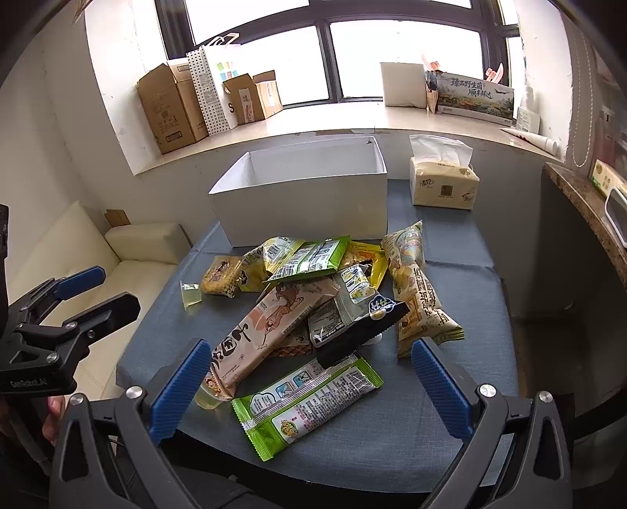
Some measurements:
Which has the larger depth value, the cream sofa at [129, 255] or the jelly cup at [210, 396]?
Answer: the cream sofa
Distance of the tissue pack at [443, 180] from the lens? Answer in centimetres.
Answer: 38.1 centimetres
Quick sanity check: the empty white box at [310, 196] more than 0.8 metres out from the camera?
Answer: no
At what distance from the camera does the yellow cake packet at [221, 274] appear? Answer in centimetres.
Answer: 36.1 centimetres
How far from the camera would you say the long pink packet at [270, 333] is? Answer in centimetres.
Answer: 25.4 centimetres
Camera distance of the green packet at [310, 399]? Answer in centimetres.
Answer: 22.0 centimetres
